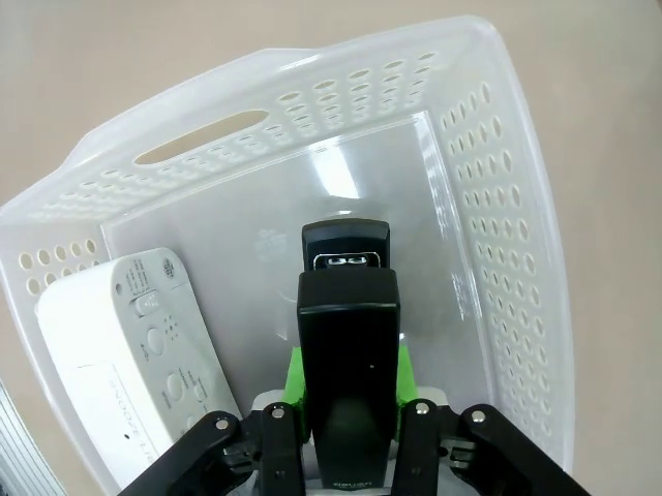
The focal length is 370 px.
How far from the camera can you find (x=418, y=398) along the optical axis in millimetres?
121

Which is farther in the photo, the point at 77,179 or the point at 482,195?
the point at 482,195

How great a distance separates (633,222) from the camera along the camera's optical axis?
0.176 metres

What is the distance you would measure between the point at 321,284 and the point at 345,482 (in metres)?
0.079

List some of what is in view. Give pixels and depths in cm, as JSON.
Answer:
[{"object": "stapler", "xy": [350, 363], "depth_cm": 11.1}]

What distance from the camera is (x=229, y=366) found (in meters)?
0.195

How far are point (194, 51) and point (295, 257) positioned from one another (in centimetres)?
13.0

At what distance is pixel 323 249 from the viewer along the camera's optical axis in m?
0.144

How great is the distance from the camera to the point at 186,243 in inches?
7.42

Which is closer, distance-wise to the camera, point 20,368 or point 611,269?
point 611,269

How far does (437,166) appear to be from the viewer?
0.583ft

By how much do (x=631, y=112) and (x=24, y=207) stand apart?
1.075 ft

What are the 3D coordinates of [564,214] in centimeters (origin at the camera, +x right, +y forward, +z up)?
(12.9, 17.9, 2.3)

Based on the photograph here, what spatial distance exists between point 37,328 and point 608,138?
1.037 ft

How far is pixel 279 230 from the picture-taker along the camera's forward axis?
0.186m

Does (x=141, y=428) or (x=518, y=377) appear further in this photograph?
(x=518, y=377)

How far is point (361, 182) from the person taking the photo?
0.594ft

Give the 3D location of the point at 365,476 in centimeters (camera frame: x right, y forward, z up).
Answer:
(1.3, 12.4, -8.4)
